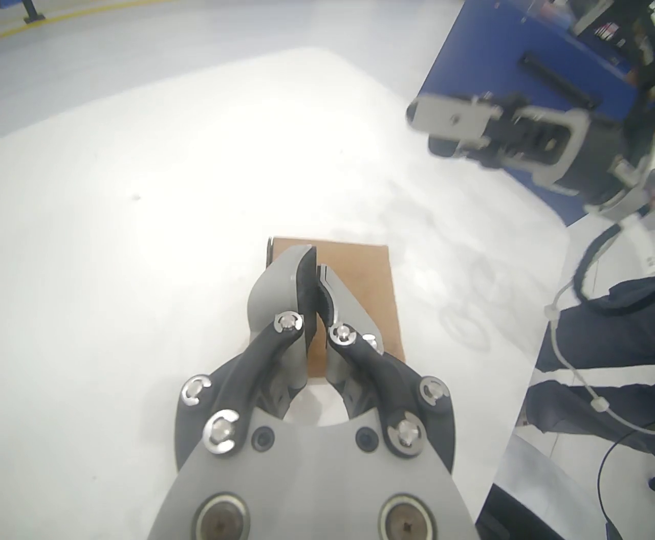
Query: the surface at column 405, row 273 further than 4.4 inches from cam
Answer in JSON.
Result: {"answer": true}
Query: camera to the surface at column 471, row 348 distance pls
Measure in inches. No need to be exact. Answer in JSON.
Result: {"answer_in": 10}
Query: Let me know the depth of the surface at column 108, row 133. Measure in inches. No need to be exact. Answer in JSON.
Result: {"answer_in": 11}
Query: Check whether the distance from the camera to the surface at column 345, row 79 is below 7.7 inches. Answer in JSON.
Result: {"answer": false}
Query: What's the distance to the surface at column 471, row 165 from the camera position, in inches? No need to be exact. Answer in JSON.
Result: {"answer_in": 16}
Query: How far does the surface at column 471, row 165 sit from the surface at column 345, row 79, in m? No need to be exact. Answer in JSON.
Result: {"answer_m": 0.27}
